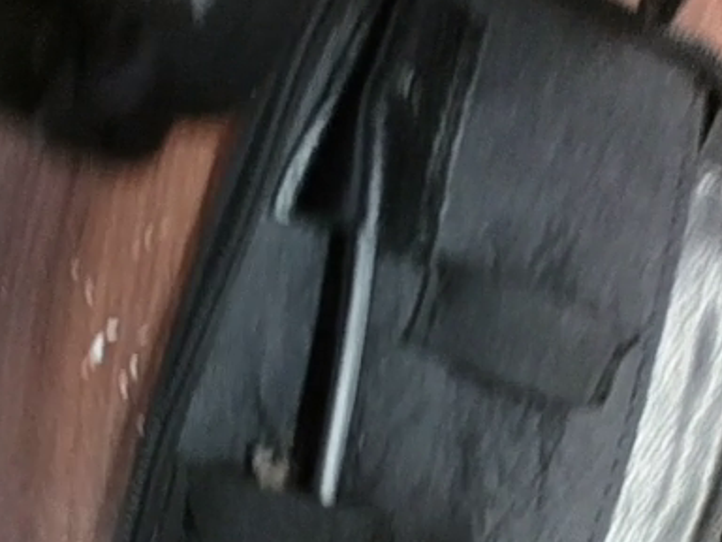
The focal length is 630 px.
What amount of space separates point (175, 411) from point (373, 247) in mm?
48

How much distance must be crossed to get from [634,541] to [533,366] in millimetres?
43

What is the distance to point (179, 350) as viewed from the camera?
0.117m

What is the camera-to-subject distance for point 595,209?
120 millimetres

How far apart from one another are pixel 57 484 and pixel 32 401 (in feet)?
0.057

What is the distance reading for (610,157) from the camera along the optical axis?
12.3 cm

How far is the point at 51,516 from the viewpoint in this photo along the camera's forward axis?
4.41 inches

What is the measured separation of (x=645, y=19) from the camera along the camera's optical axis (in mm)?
129

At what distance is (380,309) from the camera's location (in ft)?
0.382

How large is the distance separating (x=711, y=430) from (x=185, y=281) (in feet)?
0.367

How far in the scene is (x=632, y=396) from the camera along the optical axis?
0.113 metres

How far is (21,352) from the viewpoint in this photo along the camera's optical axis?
0.117 metres

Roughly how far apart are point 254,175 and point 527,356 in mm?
62

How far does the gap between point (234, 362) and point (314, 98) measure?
0.053m

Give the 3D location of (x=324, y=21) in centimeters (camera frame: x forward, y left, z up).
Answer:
(12.3, 0.8, 5.1)

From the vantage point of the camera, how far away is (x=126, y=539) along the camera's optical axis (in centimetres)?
11.1

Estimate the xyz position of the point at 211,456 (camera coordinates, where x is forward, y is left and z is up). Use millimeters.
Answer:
(112, 28, -34)

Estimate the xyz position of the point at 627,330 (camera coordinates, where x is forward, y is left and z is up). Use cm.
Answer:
(11.5, -5.2, -1.1)
